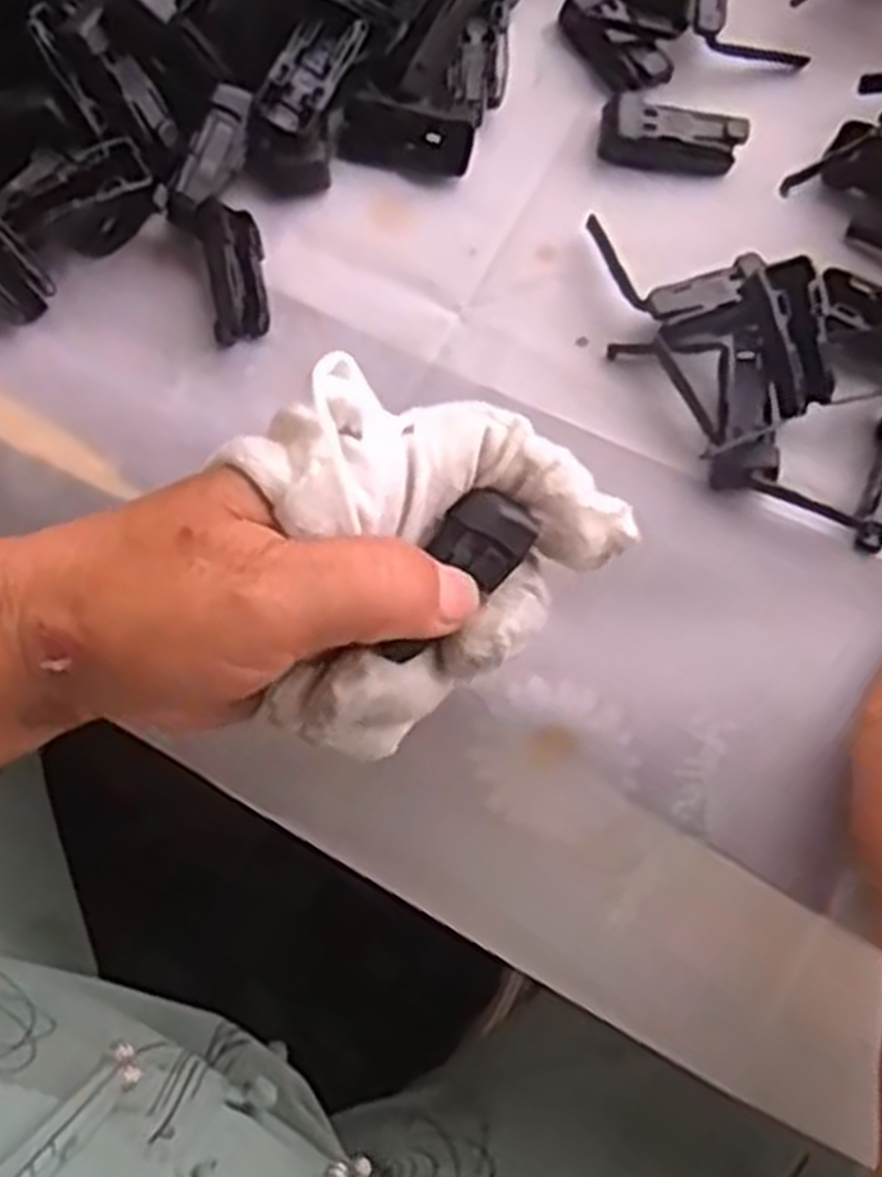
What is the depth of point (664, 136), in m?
0.394
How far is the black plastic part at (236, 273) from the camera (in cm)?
39.1
